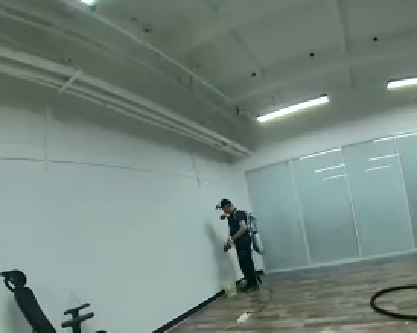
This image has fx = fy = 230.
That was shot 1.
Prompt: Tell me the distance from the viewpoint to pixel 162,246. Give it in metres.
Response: 3.12

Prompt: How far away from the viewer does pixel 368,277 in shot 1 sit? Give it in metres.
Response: 2.33

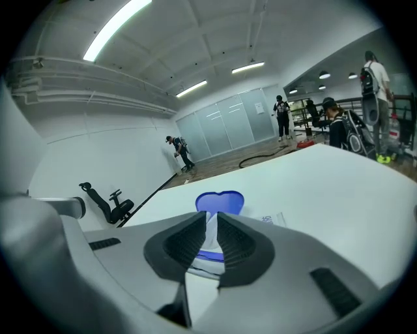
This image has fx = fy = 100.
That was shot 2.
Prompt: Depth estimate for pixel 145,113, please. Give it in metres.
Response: 3.04

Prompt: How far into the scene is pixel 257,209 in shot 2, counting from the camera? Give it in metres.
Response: 0.19

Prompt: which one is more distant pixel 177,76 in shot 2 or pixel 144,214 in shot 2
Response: pixel 177,76 in shot 2

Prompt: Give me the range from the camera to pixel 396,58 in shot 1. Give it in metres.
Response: 3.21

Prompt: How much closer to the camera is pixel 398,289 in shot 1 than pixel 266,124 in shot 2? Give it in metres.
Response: 2.12

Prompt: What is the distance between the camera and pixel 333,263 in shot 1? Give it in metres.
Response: 3.69

